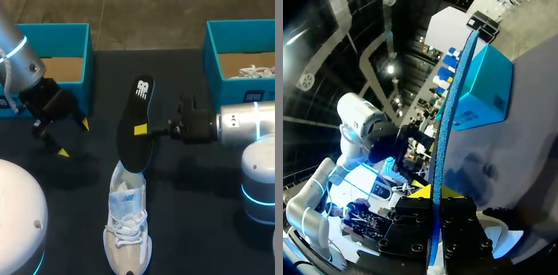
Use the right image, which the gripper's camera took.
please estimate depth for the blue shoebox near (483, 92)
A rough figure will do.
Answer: 285 millimeters, roughly.
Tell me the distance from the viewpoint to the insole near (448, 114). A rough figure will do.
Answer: The camera is 72 millimeters from the insole near (448, 114).
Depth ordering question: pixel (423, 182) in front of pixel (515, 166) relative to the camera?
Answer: no
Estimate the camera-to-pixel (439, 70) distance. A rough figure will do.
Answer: 3831 millimeters from the camera.
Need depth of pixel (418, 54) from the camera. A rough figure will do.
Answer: I'd say 5979 millimeters.
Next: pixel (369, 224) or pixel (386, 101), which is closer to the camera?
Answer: Pixel (369, 224), I think.
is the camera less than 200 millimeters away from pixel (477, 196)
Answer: no
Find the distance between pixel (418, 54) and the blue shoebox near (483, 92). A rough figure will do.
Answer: Best guess: 7458 millimeters.
